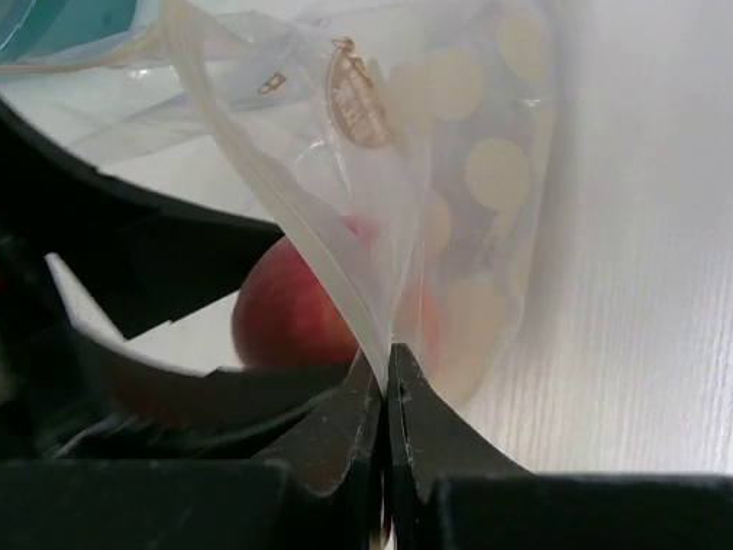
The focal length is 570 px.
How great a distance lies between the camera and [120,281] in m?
0.201

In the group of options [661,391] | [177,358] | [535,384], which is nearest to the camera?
[661,391]

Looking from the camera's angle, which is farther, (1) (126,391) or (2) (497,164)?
(2) (497,164)

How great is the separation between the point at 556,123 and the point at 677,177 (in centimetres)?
6.0

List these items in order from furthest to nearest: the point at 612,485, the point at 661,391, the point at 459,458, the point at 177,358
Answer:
the point at 177,358 → the point at 661,391 → the point at 459,458 → the point at 612,485

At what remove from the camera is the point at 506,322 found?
27.7 centimetres

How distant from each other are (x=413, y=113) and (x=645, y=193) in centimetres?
12.0

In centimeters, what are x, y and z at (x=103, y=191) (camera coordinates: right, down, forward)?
(-7.9, -2.5, 17.5)

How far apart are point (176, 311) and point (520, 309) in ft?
0.517

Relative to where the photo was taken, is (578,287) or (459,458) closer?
(459,458)

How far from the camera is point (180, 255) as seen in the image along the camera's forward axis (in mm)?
205

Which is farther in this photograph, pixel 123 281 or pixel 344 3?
pixel 344 3

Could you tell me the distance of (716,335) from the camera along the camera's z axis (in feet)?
0.781

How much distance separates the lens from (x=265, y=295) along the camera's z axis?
193 mm

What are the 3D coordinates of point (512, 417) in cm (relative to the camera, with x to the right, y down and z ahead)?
(7.3, 7.1, 27.9)

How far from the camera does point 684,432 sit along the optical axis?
0.245 meters

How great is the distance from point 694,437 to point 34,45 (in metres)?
0.392

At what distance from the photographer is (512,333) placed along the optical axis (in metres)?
0.277

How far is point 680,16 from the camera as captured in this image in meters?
0.241

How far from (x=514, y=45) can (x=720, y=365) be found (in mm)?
176

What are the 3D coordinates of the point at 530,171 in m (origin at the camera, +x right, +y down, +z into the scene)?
(0.079, -0.050, 0.269)

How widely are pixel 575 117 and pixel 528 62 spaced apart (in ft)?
0.119

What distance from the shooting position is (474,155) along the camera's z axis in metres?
0.279
